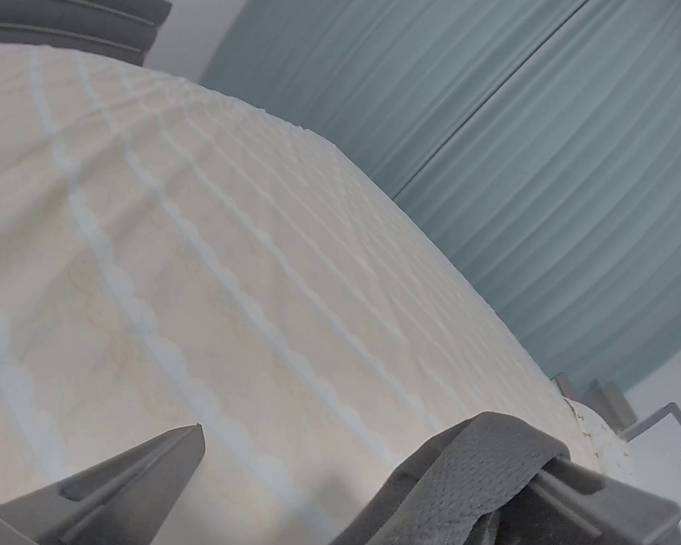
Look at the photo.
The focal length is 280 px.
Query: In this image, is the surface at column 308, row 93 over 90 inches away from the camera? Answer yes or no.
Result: No.
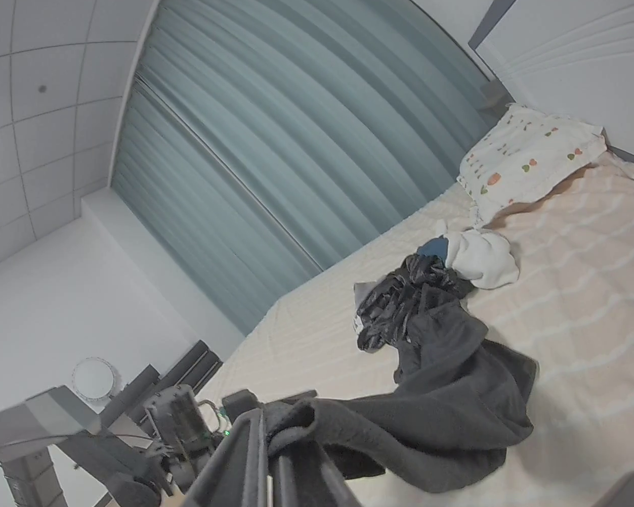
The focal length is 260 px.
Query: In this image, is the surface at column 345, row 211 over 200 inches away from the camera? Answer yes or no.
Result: No.
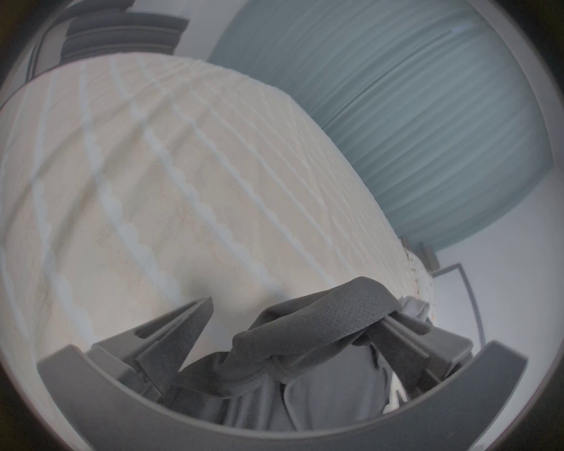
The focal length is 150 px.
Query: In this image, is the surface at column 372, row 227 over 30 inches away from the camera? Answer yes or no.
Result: No.
